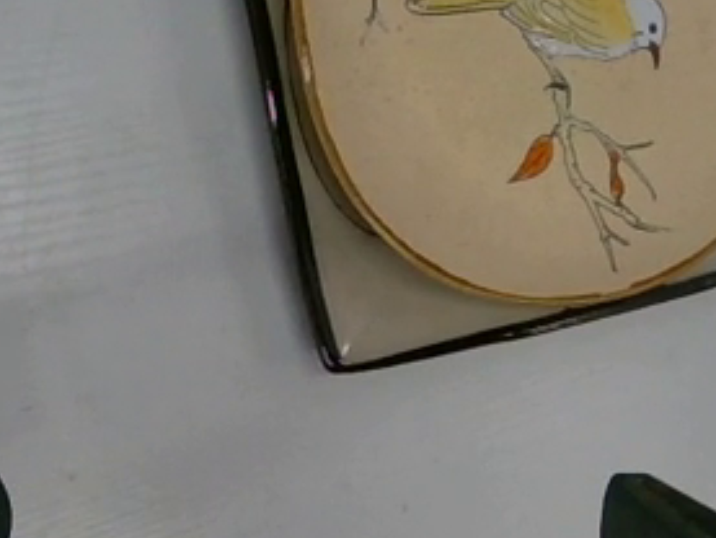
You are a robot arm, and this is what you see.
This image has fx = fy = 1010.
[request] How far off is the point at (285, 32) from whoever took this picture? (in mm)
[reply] It's about 320mm away.
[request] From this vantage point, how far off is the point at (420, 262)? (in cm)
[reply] Depth: 32.0cm.
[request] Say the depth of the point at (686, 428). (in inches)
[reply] About 16.0in.
